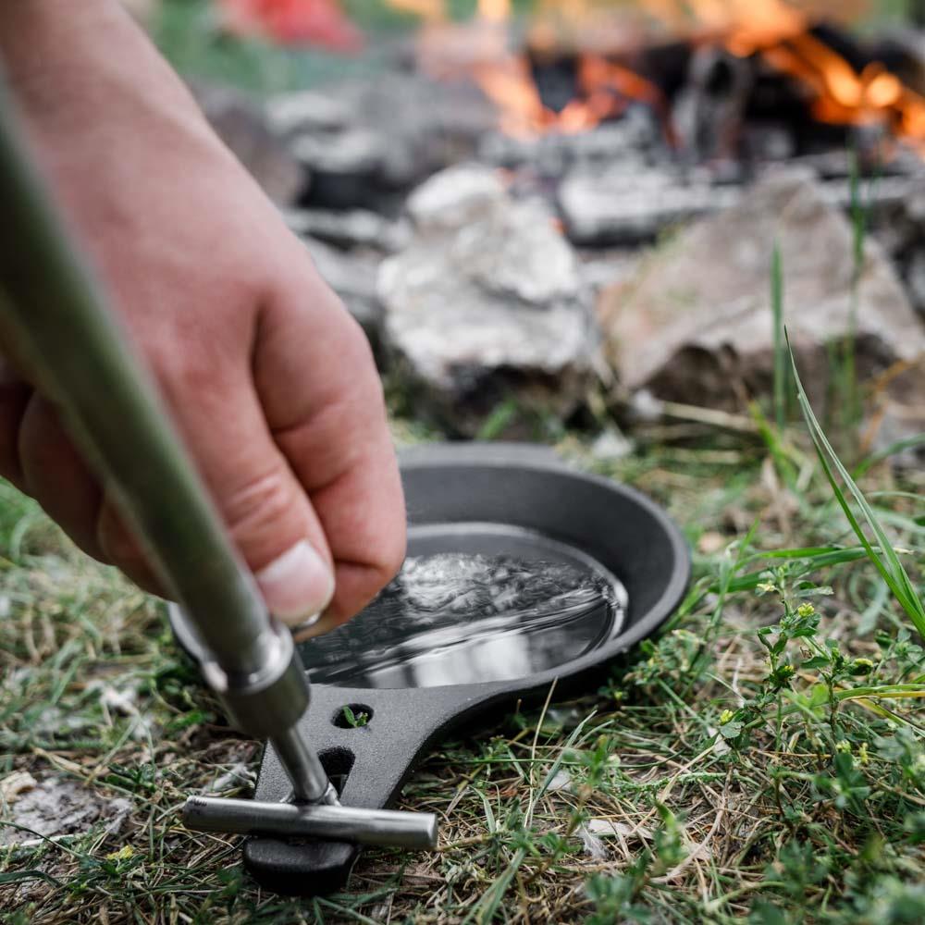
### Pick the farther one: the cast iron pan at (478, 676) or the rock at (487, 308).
the rock

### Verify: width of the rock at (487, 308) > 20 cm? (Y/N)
N

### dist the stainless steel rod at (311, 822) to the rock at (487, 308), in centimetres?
31.7 cm

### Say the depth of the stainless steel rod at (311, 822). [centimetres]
27.6 cm

